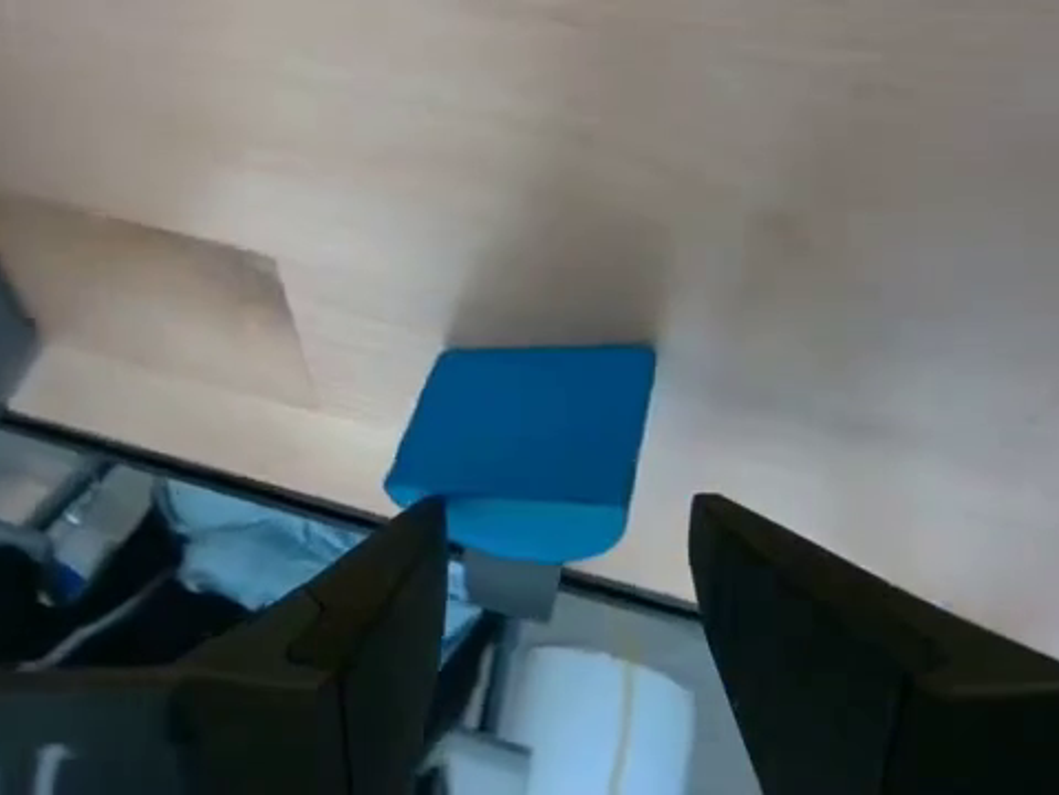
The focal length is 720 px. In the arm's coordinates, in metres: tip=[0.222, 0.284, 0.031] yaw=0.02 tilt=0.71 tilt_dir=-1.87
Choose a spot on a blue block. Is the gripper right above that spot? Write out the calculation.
Blue block: at (528, 444)
Going straight down, the gripper lands at: (565, 521)
Error right in the image ≈ -0.008 m
Error up in the image ≈ 0.010 m
Image right, in the arm's axes = (cos(yaw), sin(yaw)) = (cos(0.02), sin(0.02)) = (1.000, 0.020)
Image up, in the arm's axes = (-sin(yaw), cos(yaw)) = (-0.020, 1.000)
Move = error right × image right + error up × image up = -0.008 × (1.000, 0.020) + 0.010 × (-0.020, 1.000) = (-0.008, 0.010) m
New position = tip + move = (0.222, 0.284) + (-0.008, 0.010) = (0.214, 0.294) m
Length of the move = √((-0.008)² + 0.010²) = 0.013 m
Lined up (within 0.02 m)? 0.013 < 0.02, so yes
